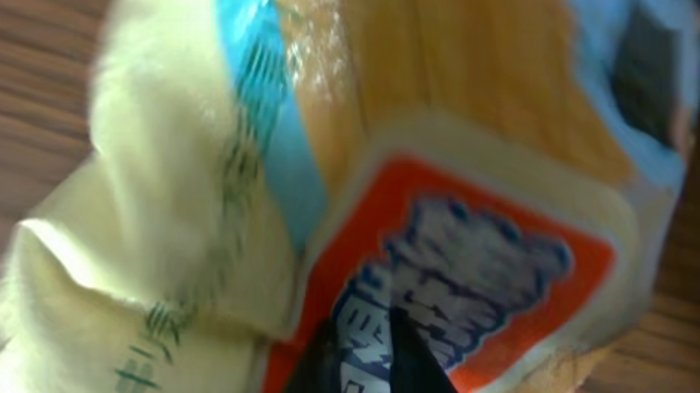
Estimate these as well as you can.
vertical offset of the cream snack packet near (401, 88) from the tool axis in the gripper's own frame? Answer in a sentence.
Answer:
In the gripper's own frame, the vertical correction needed to align with the cream snack packet near (401, 88) is 4.7 cm up.
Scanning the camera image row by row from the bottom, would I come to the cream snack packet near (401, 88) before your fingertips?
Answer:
No.
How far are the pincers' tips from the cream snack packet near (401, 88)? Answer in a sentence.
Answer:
From the end effector fingertips to the cream snack packet near (401, 88) it is 5.6 cm.
